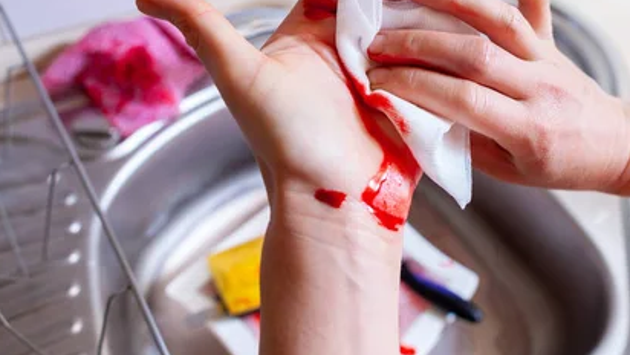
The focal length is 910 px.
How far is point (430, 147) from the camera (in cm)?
72.2
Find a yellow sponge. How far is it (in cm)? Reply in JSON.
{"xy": [239, 276], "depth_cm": 85.6}
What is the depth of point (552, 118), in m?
0.767
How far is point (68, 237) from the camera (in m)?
0.804
